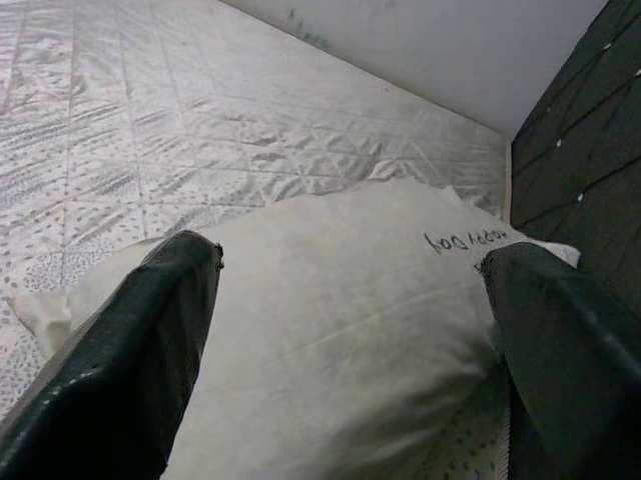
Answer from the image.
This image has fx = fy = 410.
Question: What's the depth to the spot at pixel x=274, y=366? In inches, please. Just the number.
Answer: 11.8

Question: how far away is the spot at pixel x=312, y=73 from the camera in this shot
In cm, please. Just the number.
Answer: 116.9

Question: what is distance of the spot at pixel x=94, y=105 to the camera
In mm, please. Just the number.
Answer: 733

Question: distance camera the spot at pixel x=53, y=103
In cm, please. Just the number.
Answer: 70.3

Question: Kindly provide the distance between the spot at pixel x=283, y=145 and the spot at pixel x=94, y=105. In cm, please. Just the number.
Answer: 34.9

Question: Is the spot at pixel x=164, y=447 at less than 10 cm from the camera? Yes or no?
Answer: Yes.

